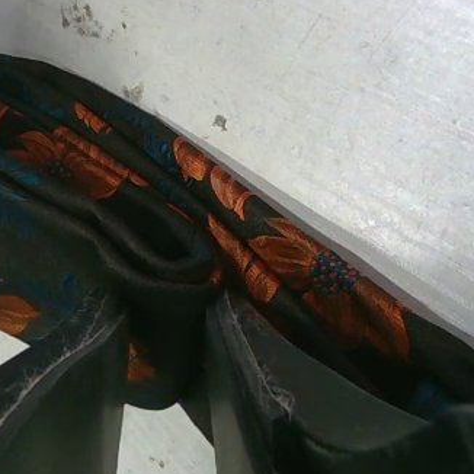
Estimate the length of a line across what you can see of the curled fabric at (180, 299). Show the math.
Physical size ~ 5.7 cm
Edges: (126, 397), (244, 187)
Apparent size = sqrt((244 - 126)**2 + (397 - 187)**2) = 241 px
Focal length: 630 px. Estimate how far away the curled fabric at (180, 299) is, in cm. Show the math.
Distance = focal length * physical size / apparent size = 630 * 5.7 / 241 = 14.9 cm
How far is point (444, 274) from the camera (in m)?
0.12
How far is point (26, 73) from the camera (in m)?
0.18
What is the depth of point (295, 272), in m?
0.14
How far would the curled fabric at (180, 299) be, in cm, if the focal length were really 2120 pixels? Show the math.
Distance = focal length * physical size / apparent size = 2120 * 5.7 / 241 = 50.1 cm
